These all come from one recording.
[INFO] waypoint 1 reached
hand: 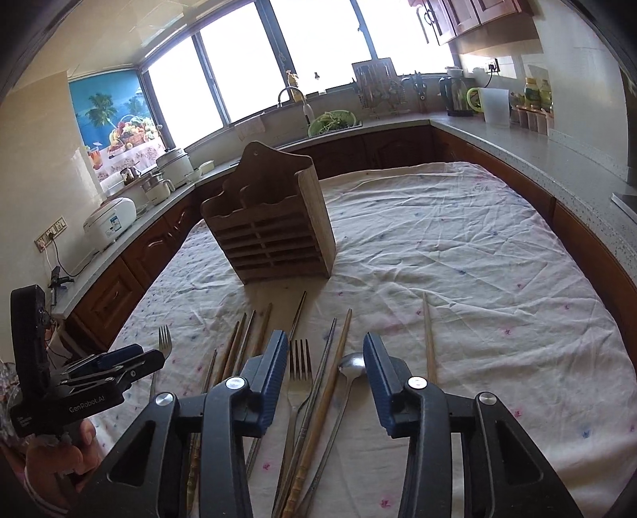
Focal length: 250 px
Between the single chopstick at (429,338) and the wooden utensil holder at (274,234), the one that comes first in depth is the single chopstick.
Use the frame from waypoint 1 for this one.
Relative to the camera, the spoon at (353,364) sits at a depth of 8.1 inches.
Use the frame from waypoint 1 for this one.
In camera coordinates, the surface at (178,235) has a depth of 47.5 inches.
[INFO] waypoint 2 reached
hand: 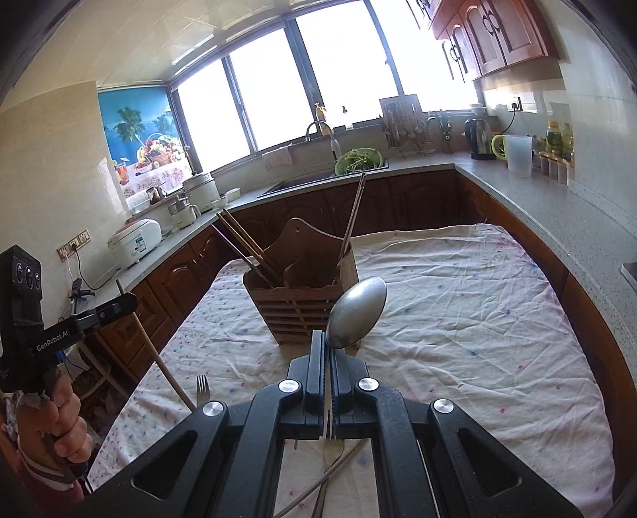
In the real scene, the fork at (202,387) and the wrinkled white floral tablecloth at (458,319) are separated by 16.5 inches, point to point.
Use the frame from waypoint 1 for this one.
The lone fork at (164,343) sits 11.8 inches from the camera.
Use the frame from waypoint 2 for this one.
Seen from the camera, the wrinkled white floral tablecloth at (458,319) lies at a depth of 12.9 inches.
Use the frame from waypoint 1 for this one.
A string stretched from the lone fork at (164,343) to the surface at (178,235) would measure 44.3 inches.
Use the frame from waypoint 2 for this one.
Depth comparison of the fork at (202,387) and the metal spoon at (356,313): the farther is the fork.
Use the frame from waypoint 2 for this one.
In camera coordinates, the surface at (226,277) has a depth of 26.6 inches.
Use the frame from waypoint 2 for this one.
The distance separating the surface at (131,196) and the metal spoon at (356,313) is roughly 76.9 inches.
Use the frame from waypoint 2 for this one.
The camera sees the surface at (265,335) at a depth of 16.7 inches.
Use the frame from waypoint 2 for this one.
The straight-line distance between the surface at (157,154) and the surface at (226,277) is 72.1 inches.
